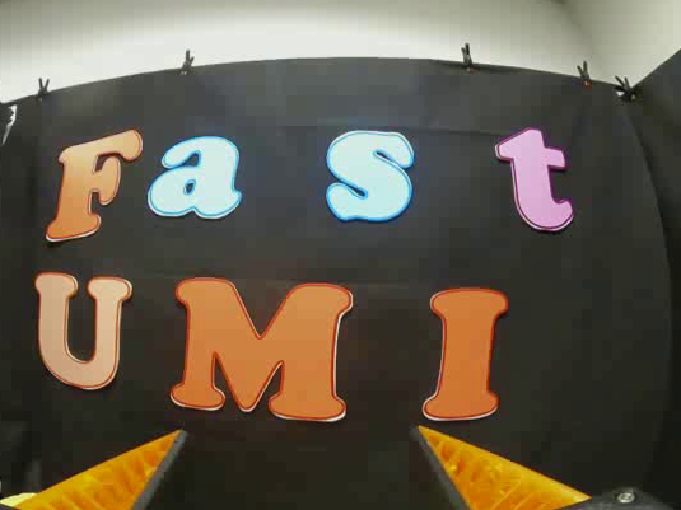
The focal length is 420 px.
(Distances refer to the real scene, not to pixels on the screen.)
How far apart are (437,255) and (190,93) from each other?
83.2cm

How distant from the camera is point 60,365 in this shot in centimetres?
85.1

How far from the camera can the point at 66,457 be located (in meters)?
0.787

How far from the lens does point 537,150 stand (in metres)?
0.915

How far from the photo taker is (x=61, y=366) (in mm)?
850

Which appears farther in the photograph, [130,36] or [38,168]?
[130,36]

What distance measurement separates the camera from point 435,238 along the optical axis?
861 millimetres

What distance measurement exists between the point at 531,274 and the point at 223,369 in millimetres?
688

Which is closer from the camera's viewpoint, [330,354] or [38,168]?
[330,354]

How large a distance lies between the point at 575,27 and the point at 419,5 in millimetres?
1008

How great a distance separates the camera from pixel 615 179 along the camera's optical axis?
0.884 meters

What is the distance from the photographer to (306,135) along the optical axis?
0.958m

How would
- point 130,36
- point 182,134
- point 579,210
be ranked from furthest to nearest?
point 130,36 > point 182,134 > point 579,210

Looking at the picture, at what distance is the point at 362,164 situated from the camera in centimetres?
92.2

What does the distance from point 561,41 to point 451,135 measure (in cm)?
165.2

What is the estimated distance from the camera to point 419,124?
94.7cm

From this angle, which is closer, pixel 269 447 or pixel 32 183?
pixel 269 447

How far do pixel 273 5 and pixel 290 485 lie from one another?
7.058 feet

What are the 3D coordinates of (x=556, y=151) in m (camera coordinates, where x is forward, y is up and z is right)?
(0.911, 0.292, 0.541)

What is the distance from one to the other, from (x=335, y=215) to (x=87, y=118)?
88.1 centimetres

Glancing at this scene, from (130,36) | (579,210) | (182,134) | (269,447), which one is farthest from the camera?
(130,36)

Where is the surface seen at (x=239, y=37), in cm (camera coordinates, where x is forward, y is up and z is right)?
(158.1, 111.3, -41.9)

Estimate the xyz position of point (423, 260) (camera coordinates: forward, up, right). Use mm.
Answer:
(850, -11, 171)
